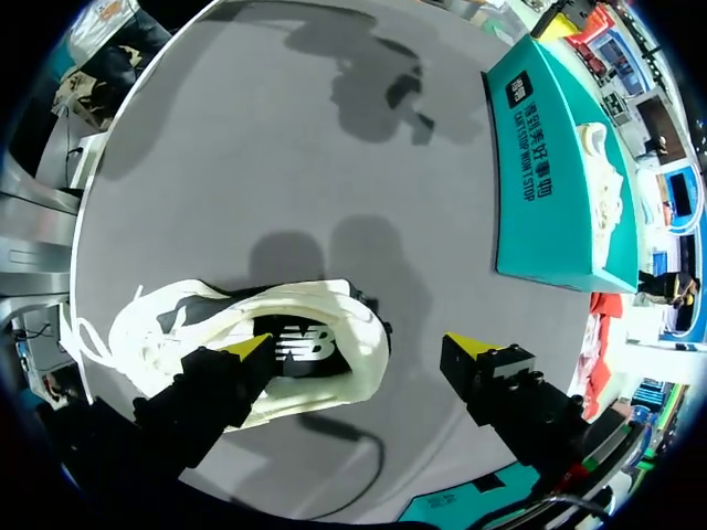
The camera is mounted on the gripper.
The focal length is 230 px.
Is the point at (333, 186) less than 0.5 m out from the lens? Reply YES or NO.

YES

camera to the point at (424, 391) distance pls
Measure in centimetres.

23.4 cm

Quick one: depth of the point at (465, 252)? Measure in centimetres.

25.3 cm

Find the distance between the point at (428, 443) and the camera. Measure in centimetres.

23.1 cm

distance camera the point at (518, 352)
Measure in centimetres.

6.5 cm

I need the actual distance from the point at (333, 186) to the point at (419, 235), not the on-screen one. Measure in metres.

0.104 m

